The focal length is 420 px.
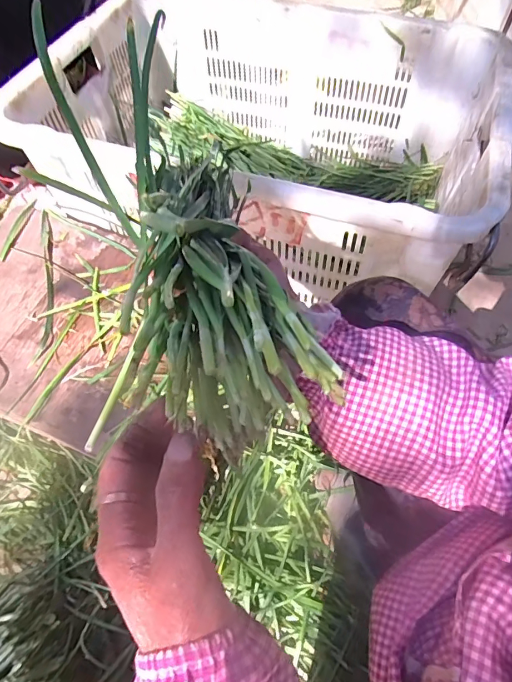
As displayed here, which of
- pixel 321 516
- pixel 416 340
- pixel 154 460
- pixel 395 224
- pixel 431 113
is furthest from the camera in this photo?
pixel 431 113

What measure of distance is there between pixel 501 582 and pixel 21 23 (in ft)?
3.720

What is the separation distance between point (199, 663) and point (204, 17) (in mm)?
872

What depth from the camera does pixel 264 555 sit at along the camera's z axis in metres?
0.578

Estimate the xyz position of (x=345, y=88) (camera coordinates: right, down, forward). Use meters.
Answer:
(0.165, -0.464, 0.749)

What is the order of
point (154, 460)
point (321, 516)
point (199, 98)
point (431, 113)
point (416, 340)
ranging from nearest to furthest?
point (154, 460) < point (416, 340) < point (321, 516) < point (431, 113) < point (199, 98)

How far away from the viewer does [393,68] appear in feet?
2.296

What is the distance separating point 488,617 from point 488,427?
0.373 ft

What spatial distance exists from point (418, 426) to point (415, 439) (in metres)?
0.010

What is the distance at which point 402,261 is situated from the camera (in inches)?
20.66

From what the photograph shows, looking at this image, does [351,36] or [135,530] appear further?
[351,36]

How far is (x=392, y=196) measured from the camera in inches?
32.61

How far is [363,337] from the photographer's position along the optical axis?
12.25 inches

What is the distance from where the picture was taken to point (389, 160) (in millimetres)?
850

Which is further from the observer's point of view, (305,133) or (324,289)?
(305,133)

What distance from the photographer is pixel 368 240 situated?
50.9 cm

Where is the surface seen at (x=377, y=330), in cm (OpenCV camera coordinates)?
(9.4, -0.9, 31.8)

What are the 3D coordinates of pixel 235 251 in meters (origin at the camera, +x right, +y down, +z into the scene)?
(-0.012, -0.052, 0.244)

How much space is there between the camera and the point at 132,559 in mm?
193

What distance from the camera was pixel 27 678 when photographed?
0.471 meters

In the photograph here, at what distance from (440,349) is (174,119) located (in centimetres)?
71.5

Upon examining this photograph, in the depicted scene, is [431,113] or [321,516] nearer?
[321,516]

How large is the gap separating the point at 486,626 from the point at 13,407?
0.519 metres
